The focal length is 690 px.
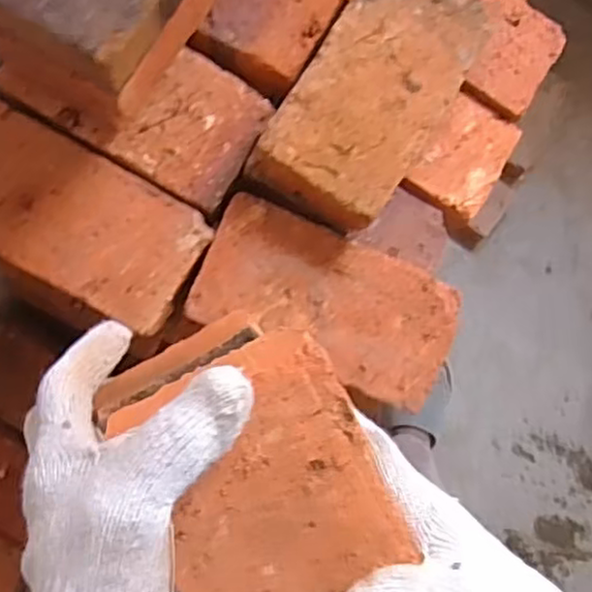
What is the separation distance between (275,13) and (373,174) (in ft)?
0.532

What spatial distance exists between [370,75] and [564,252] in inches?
32.56

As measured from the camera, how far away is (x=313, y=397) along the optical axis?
29.3cm

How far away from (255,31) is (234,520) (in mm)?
378

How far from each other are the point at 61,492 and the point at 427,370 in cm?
30.8

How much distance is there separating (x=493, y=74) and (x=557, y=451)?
78.7cm

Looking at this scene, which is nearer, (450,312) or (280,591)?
(280,591)

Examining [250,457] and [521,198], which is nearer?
[250,457]

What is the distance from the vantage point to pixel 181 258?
497mm

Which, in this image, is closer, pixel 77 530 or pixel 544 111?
pixel 77 530

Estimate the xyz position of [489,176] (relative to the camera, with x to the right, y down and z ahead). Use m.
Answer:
(0.167, -0.102, 0.591)

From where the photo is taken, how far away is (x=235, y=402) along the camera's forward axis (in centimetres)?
26.6

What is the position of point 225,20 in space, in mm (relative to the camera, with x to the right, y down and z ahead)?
(-54, -212, 523)

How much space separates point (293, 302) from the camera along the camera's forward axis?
508 mm

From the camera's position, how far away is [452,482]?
1133mm

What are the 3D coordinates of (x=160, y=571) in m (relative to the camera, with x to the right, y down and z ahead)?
(-0.050, 0.101, 0.259)

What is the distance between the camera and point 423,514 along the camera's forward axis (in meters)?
0.339

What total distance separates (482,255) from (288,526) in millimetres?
940

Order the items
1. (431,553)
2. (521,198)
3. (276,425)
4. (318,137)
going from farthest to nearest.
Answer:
(521,198), (318,137), (431,553), (276,425)

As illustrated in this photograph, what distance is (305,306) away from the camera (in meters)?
0.508

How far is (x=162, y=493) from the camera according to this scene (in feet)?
0.841

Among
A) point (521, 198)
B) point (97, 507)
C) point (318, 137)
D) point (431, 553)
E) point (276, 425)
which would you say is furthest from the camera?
point (521, 198)

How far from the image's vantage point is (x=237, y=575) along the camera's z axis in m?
0.298
